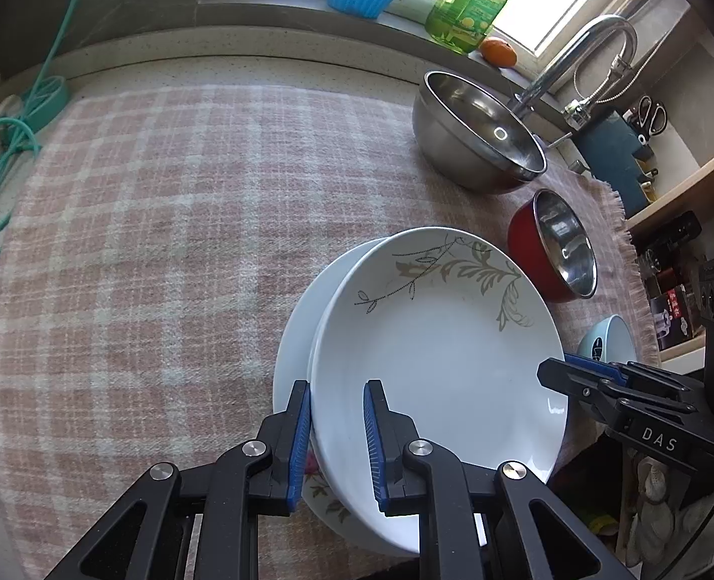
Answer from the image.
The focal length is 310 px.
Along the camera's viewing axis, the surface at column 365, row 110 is 292 millimetres out.
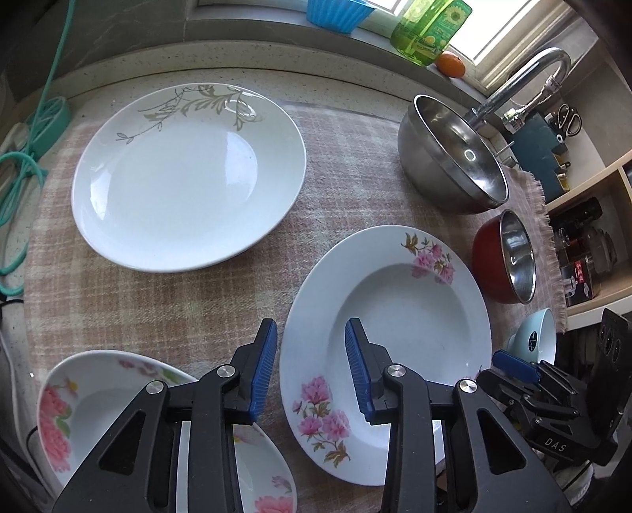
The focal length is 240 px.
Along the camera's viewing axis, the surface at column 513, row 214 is 212 millimetres out.
